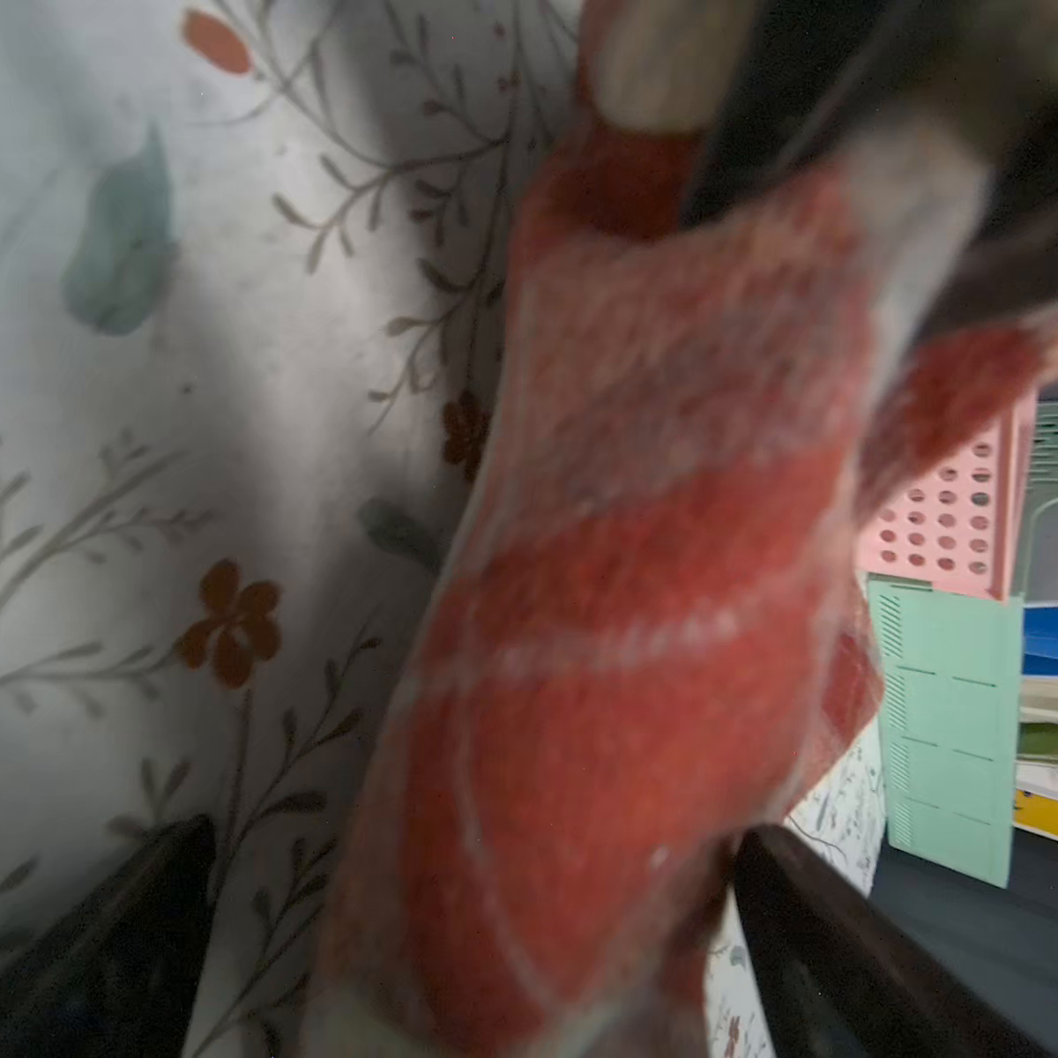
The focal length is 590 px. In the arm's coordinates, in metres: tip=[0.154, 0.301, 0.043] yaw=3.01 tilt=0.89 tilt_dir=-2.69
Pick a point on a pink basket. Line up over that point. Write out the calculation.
Pink basket: at (941, 538)
Where the gripper would land: (361, 783)
Error right in the image ≈ 0.413 m
Error up in the image ≈ 0.037 m
Image right, in the arm's axes = (cos(yaw), sin(yaw)) = (cos(3.01), sin(3.01)) = (-0.991, 0.131)
Image up, in the arm's axes = (-sin(yaw), cos(yaw)) = (-0.131, -0.991)
Move = error right × image right + error up × image up = 0.413 × (-0.991, 0.131) + 0.037 × (-0.131, -0.991) = (-0.414, 0.017) m
Target = tip + move = (0.154, 0.301) + (-0.414, 0.017) = (-0.260, 0.318) m
Distance to move = √((-0.414)² + 0.017²) = 0.414 m
Lined up before the move (within 0.02 m)? 0.414 ≥ 0.02, so no
